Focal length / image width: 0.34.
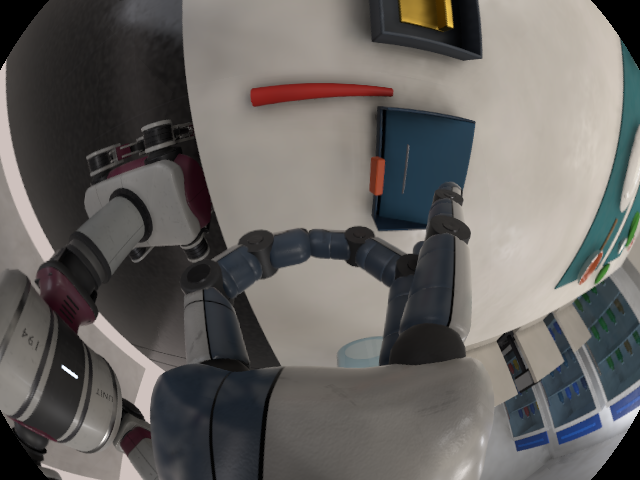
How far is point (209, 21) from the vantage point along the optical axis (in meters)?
0.133

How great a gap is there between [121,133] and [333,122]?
1380 millimetres

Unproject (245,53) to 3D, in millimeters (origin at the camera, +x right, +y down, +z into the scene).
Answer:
(-81, -203, 166)

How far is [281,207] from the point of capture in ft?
0.933

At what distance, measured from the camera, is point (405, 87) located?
0.192 metres

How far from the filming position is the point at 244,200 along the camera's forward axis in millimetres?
276

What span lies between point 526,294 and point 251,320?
6.223 feet

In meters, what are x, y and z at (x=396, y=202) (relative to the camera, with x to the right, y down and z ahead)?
(0.097, -0.048, 0.264)

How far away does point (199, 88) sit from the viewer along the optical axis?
184 mm

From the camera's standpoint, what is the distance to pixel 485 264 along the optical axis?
0.363 meters

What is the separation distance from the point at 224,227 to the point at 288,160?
0.456 feet

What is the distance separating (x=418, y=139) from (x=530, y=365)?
2254mm

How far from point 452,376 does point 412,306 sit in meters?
0.024

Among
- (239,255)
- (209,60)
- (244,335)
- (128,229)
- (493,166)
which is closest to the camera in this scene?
(239,255)

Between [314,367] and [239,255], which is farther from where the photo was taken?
[239,255]

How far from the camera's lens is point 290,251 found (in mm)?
109

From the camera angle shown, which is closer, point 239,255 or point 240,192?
point 239,255

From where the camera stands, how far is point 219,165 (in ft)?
0.804

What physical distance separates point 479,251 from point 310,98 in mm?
387

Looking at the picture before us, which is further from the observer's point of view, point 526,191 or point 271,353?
point 271,353

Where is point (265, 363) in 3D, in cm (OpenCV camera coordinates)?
(-68.7, 155.7, 239.2)

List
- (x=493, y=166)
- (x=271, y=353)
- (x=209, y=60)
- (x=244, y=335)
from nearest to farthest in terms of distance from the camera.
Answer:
(x=209, y=60), (x=493, y=166), (x=244, y=335), (x=271, y=353)

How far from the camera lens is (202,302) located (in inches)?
2.90
